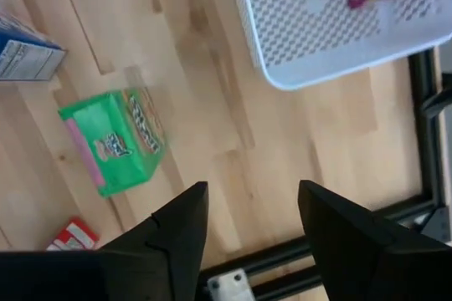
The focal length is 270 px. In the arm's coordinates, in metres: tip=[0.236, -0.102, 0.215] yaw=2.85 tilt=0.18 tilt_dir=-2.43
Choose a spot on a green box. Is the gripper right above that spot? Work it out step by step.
Green box: at (115, 143)
Spot straight below the gripper: (224, 127)
Gap right in the picture ≈ -0.088 m
Gap up in the picture ≈ 0.005 m, after correcting for the viewing angle (in raw pixels, the point is below the landing spot)
Picture right, in the arm's axes = (cos(yaw), sin(yaw)) = (cos(2.85), sin(2.85)) = (-0.958, 0.287)
Picture up, in the arm's axes = (-sin(yaw), cos(yaw)) = (-0.287, -0.958)
Move = gap right · picture right + gap up · picture up = -0.088 · (-0.958, 0.287) + 0.005 · (-0.287, -0.958) = (0.083, -0.030) m
Goal = tip + move = (0.236, -0.102) + (0.083, -0.030) = (0.319, -0.132) m
Length of the move = √(0.083² + (-0.030)²) = 0.088 m
Lined up (within 0.02 m)? 0.088 ≥ 0.02, so no
